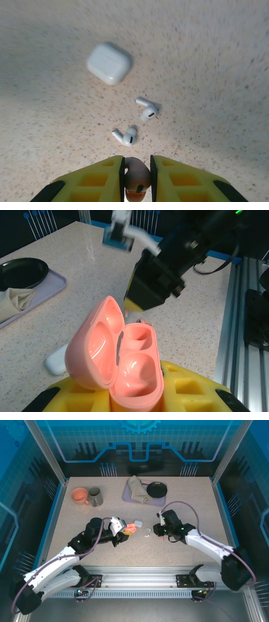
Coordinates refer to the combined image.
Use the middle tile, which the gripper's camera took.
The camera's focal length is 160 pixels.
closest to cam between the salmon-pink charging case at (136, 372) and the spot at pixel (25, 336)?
The salmon-pink charging case at (136, 372).
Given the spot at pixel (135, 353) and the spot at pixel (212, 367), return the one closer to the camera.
The spot at pixel (135, 353).
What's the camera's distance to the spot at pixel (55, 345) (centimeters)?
~33.6 centimetres.
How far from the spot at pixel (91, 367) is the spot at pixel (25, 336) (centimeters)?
~37.1 centimetres.
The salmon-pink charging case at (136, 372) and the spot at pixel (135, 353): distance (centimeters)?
~0.9 centimetres.
